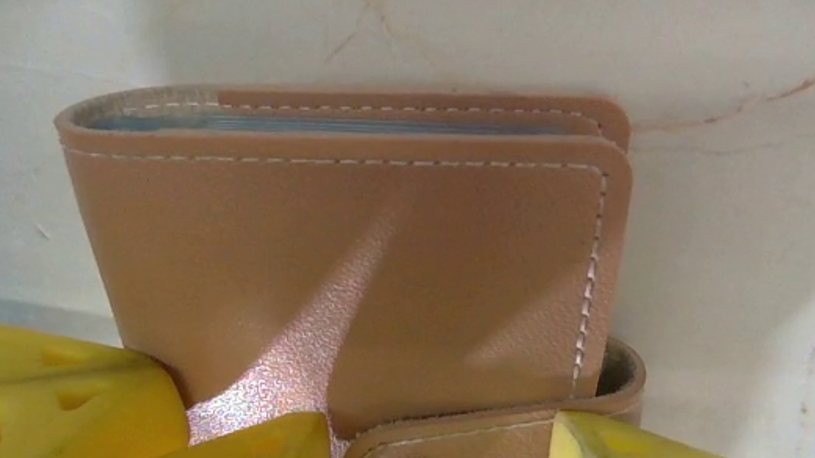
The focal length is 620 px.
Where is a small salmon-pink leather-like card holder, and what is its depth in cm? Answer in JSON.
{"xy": [391, 262], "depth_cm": 8.0}
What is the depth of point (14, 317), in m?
0.117
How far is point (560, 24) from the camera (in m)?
0.080
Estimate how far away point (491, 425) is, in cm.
8.8
